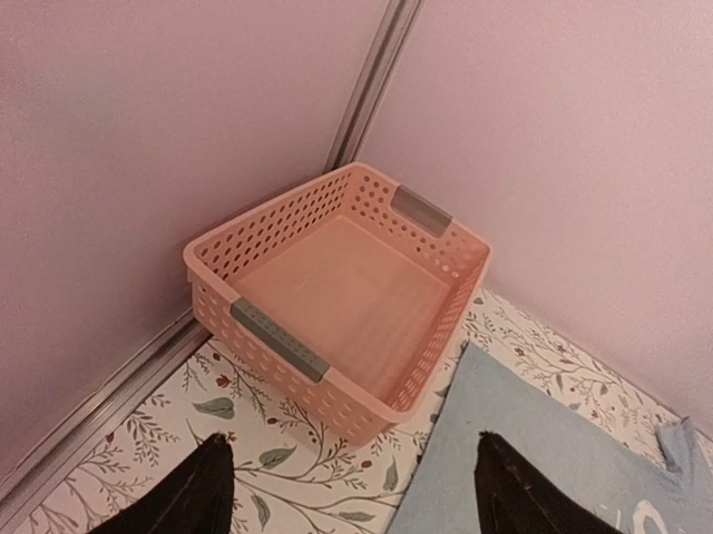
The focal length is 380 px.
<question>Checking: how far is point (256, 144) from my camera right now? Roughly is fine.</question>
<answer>Depth: 33 cm.</answer>
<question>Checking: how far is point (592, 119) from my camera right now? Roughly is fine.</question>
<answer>Depth: 37 cm.</answer>
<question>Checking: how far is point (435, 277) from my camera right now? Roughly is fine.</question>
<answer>Depth: 49 cm.</answer>
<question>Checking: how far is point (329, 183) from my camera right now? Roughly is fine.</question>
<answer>Depth: 43 cm.</answer>
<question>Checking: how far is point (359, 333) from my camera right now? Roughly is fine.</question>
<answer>Depth: 38 cm.</answer>
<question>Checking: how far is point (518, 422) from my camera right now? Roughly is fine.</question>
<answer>Depth: 36 cm.</answer>
